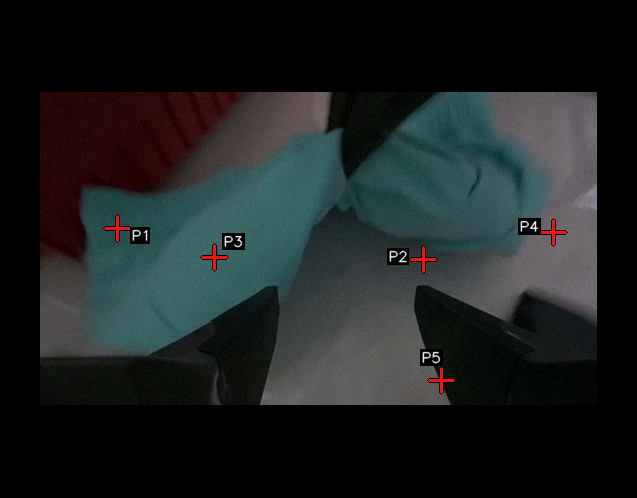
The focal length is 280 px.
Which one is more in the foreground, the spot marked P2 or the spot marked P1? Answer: Measured from the camera, the closer of the spot marked P2 and the spot marked P1 is the spot marked P1.
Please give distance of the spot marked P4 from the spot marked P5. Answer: In the real scene, the spot marked P4 and the spot marked P5 are separated by 0.335 m, point to point.
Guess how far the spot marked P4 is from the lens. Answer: The range from the camera to the spot marked P4 is 0.322 m.
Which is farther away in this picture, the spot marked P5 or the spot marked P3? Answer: Between the spot marked P5 and the spot marked P3, the one lying at greater depth is the spot marked P3.
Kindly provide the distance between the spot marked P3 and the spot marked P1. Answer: In the real scene, the spot marked P3 and the spot marked P1 are separated by 0.160 m, point to point.
